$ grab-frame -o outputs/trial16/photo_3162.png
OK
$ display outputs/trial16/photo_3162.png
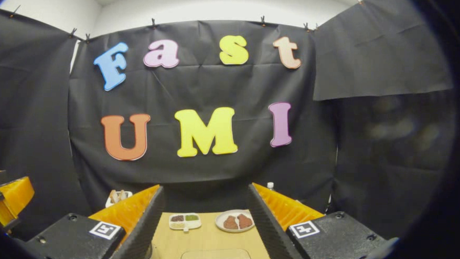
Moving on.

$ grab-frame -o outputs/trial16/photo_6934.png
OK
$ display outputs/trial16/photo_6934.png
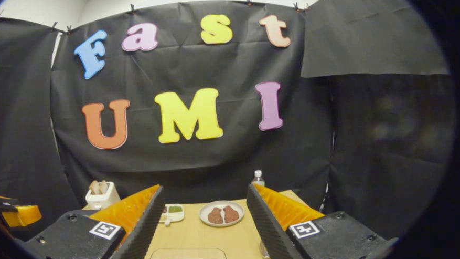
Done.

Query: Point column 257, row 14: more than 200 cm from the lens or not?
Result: no
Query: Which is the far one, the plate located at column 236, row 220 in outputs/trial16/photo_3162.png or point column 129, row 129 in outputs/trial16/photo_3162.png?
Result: My answer is point column 129, row 129 in outputs/trial16/photo_3162.png.
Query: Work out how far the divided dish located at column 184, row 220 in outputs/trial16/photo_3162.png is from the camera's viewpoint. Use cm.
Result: I'd say 72.9 cm.
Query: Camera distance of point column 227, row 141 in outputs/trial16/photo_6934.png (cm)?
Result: Estimated at 95.3 cm.
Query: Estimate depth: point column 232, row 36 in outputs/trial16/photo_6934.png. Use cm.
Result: Somewhere near 94.0 cm.
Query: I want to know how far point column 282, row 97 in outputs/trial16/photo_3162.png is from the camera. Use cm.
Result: Roughly 110.0 cm from the viewpoint.
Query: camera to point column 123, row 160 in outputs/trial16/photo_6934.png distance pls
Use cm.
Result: Approximately 80.2 cm.
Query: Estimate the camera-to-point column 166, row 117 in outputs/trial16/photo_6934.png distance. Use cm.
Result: Roughly 87.8 cm.
